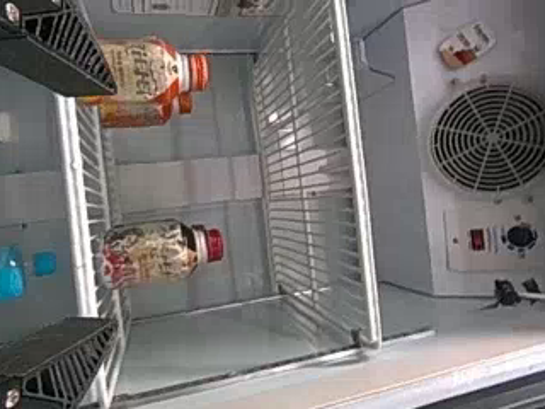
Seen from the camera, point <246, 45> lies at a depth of 67.3cm.
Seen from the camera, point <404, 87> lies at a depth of 62.1cm.
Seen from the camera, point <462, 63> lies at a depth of 57.5cm.
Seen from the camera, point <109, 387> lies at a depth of 36.7cm.
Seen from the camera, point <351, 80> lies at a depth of 40.4cm.
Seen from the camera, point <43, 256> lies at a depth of 48.2cm.
